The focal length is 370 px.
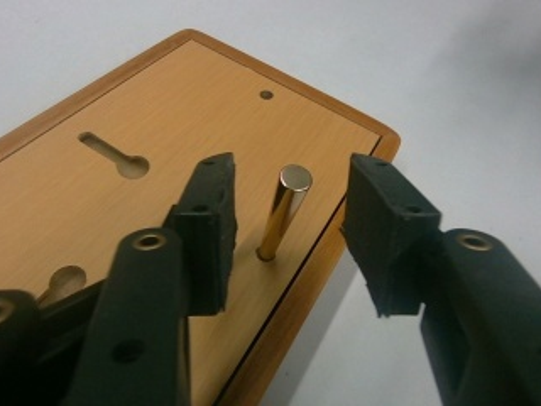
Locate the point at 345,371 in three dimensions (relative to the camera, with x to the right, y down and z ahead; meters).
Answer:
(0.025, 0.057, 0.123)

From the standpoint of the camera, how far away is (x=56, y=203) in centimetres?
11.9

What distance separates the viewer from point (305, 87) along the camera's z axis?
0.576 feet

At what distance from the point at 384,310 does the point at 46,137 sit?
0.426 ft

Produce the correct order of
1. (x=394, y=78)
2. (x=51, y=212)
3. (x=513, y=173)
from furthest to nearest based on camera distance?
(x=394, y=78)
(x=513, y=173)
(x=51, y=212)

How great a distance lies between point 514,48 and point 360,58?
0.460 ft

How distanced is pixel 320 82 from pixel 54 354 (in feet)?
0.660

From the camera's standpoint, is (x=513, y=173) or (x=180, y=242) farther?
(x=513, y=173)

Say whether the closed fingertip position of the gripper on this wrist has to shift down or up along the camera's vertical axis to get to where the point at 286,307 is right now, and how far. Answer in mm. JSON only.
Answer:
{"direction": "down", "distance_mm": 36}

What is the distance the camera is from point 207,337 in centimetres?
10.3

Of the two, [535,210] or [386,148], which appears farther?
[535,210]

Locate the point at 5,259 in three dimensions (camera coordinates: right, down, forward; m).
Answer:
(-0.077, 0.017, 0.106)

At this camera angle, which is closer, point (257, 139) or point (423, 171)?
point (257, 139)

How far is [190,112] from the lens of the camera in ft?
0.504

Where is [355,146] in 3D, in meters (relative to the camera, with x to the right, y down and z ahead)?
(0.037, -0.024, 0.158)

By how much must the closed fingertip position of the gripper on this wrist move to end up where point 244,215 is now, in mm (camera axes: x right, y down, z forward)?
(-13, 9, 20)

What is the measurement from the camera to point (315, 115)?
16.5 cm

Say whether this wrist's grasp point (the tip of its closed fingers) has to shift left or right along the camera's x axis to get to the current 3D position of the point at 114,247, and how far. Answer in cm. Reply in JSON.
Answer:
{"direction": "left", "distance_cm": 5.3}

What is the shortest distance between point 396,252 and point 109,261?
0.083m

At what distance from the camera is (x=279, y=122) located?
15.9 centimetres

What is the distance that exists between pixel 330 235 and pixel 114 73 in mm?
117

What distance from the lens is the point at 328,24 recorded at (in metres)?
0.266

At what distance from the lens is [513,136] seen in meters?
0.218

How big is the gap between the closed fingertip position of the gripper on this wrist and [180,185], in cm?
4.3

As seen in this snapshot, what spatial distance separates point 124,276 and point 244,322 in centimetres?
5.4

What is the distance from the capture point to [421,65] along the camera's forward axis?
25.0cm

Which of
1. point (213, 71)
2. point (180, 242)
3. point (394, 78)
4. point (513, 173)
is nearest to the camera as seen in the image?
point (180, 242)
